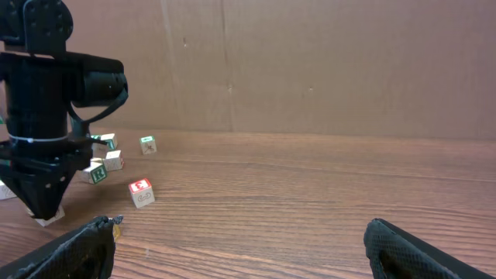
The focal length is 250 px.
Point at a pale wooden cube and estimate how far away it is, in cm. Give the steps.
Position in the image: (140, 188)
Endpoints: (137, 182), (146, 204)
Size in pixels = √((146 - 137)² + (204 - 182)²) = 24 px
True size ≈ 3.9 cm
Depth = focal length × true size / size in pixels = 250 × 3.9 / 24 = 40.6 cm
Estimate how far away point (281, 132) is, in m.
0.631
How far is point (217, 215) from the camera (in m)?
0.374
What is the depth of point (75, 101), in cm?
31.5
